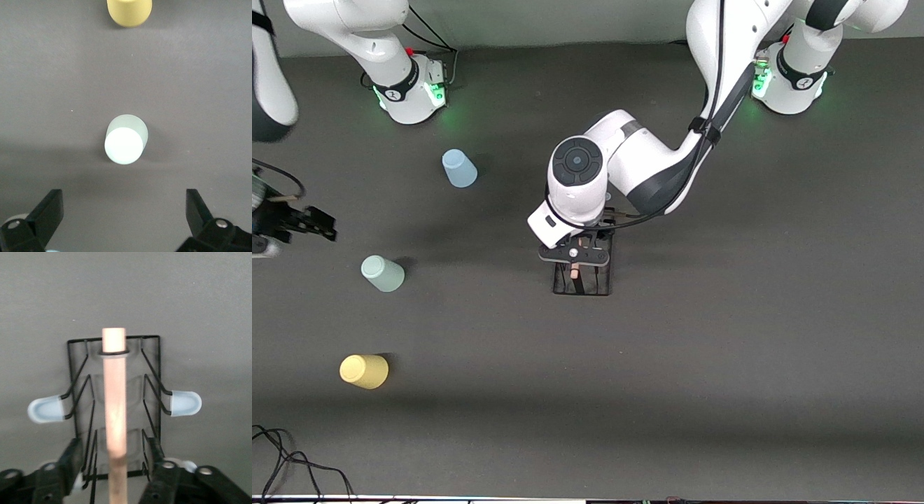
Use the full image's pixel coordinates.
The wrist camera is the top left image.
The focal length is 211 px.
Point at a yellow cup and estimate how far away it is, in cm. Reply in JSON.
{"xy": [129, 7], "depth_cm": 30.2}
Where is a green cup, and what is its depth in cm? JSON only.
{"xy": [126, 138], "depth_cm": 29.7}
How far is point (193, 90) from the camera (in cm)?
37.7
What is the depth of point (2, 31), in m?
0.37
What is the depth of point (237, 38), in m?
0.36
